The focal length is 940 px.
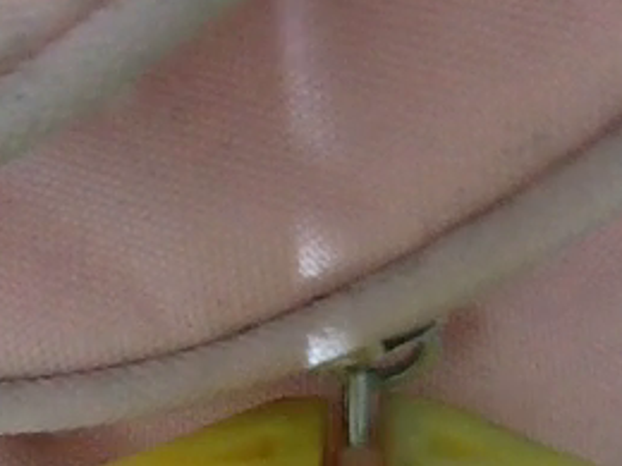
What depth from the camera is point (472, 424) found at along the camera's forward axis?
0.281 ft

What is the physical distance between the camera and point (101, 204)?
0.086m

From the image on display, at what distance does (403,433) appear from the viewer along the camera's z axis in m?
0.084

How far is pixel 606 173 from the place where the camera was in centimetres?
8.2
